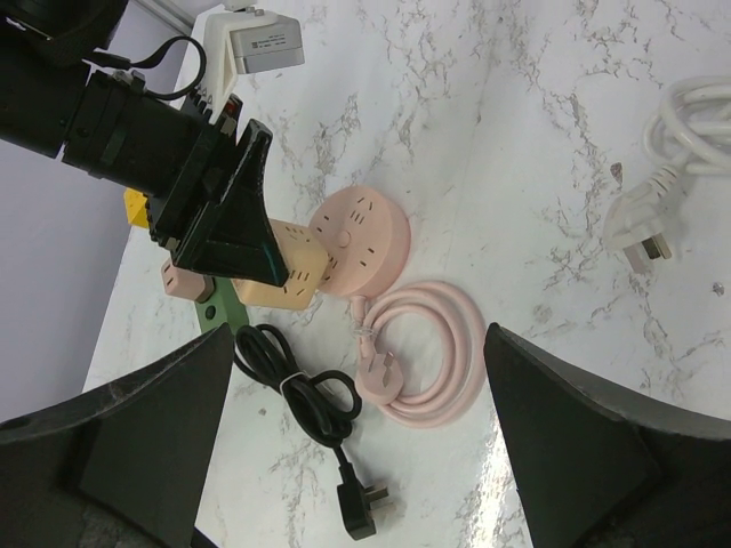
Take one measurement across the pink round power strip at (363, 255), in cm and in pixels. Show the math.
Physical size ≈ 10.0 cm
Opposite edges: (353, 186), (370, 297)
Size in the image = √((370 - 353)² + (297 - 186)²) = 112 px
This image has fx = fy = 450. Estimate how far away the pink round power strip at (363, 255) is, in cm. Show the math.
Depth = focal length × physical size / size in the image = 450 × 10.0 / 112 = 40.2 cm
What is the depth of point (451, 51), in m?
0.406
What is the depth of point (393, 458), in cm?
34.5
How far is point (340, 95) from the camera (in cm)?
48.6
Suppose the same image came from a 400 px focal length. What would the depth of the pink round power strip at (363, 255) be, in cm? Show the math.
Depth = focal length × physical size / size in the image = 400 × 10.0 / 112 = 35.7 cm
